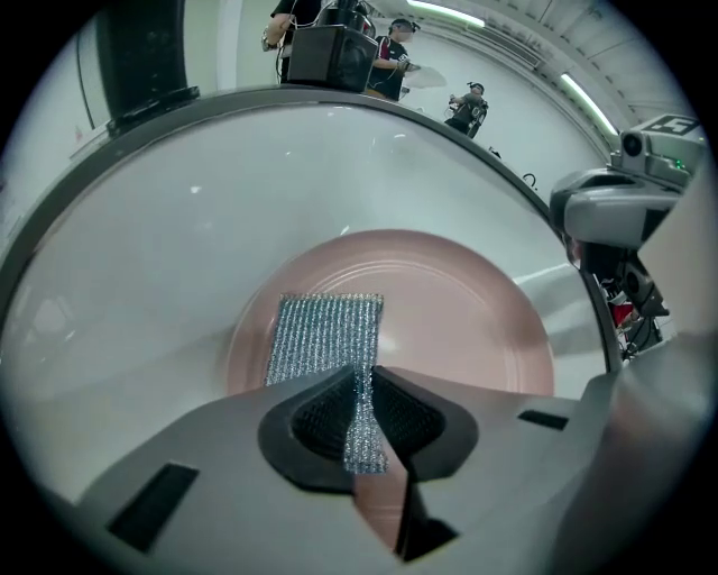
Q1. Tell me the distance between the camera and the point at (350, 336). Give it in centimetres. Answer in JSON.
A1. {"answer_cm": 11.5}

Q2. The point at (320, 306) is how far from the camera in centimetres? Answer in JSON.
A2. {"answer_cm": 11.9}

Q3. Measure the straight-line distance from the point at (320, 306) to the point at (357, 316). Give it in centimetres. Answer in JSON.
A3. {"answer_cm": 2.7}

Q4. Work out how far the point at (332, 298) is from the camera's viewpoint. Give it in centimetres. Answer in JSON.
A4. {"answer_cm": 12.0}

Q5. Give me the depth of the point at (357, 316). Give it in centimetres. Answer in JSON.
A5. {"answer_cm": 11.8}

